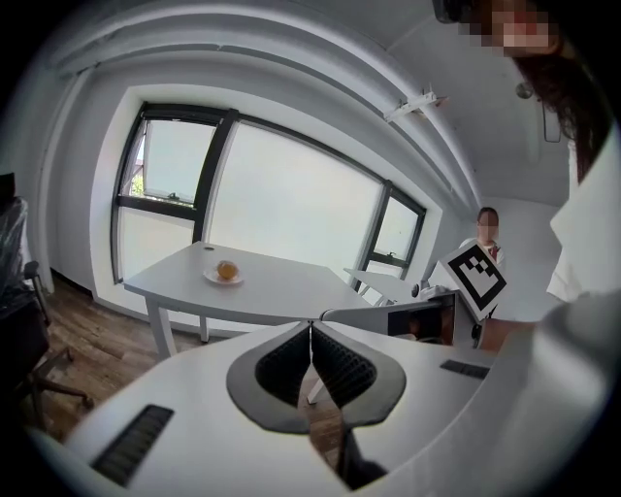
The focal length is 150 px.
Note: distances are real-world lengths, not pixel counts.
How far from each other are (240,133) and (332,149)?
81.7cm

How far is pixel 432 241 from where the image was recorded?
1.68m

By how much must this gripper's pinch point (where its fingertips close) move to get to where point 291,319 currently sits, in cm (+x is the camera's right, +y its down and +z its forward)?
(-6.5, 15.2, 28.5)

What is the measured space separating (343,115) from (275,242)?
1.19 metres

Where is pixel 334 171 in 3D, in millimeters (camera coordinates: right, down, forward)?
(222, -748, 1310)

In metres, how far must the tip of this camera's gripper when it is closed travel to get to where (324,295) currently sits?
0.51

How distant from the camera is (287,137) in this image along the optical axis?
108.4cm

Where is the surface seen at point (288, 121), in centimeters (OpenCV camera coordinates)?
(-17.6, -99.3, 92.7)

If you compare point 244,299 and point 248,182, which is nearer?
point 244,299

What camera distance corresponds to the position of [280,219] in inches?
49.38

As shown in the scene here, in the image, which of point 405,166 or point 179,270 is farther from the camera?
point 405,166

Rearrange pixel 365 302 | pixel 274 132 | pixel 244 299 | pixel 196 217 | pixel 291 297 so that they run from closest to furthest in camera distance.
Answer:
1. pixel 244 299
2. pixel 291 297
3. pixel 365 302
4. pixel 196 217
5. pixel 274 132

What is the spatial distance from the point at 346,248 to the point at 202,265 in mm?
1347

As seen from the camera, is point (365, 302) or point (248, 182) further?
point (248, 182)

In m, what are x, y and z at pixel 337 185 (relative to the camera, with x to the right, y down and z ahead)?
(0.254, -0.615, 1.356)

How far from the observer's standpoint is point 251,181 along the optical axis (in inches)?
43.02

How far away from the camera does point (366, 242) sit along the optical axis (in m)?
1.61

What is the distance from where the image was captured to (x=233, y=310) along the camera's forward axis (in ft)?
1.11

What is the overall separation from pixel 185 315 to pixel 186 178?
1.16 metres

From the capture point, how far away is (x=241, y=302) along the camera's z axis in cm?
38.3

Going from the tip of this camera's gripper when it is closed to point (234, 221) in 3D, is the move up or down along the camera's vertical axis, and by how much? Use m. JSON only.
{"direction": "up", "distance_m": 0.276}

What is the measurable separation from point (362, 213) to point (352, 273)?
712mm

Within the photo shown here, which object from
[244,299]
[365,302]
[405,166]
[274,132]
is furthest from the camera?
[405,166]

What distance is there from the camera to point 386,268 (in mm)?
1868

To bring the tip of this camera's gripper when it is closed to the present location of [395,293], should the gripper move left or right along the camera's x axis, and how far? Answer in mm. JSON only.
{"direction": "right", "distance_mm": 590}

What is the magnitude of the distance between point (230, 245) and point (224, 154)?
0.74 metres

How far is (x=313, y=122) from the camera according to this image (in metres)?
0.88
